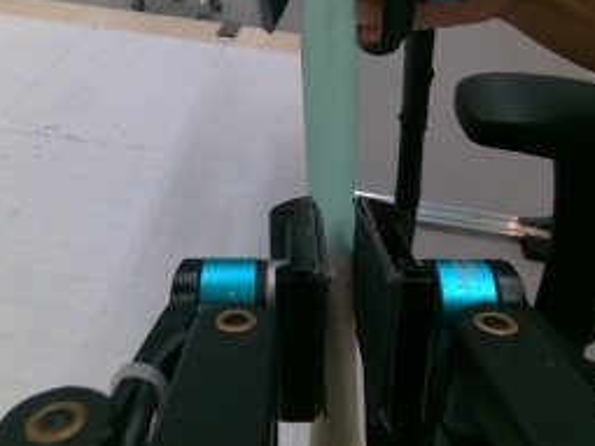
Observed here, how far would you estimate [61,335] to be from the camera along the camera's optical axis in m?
0.22

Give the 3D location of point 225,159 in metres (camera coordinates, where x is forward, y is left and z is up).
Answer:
(0.340, 0.049, 0.042)

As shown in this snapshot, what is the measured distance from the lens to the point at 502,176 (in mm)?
1556

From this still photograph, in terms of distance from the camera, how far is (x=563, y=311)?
0.43m

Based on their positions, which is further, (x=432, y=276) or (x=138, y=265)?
(x=138, y=265)

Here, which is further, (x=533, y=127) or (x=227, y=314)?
(x=533, y=127)

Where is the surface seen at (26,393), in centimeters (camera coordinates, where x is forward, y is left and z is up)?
(20.1, 10.9, -6.9)

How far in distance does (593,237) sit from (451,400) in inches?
14.59

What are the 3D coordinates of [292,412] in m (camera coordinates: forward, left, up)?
(0.082, 0.001, -0.031)

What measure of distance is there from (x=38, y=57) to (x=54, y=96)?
0.07 meters

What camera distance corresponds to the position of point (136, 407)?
0.199 feet

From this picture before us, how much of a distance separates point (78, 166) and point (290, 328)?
0.28 meters

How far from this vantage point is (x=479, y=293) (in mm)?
75

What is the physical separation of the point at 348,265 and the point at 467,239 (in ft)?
4.18

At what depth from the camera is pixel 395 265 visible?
0.263 feet

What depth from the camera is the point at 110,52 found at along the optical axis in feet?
1.45

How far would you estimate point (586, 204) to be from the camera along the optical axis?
37.2 cm

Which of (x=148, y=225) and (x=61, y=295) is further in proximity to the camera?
(x=148, y=225)

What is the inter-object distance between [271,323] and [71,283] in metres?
0.21

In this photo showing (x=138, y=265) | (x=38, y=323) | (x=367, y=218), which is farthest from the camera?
(x=138, y=265)

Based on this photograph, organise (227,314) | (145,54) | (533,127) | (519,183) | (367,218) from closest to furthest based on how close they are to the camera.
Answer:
(227,314) < (367,218) < (533,127) < (145,54) < (519,183)

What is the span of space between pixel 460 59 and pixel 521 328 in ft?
7.62

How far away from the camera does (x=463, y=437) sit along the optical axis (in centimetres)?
7.2
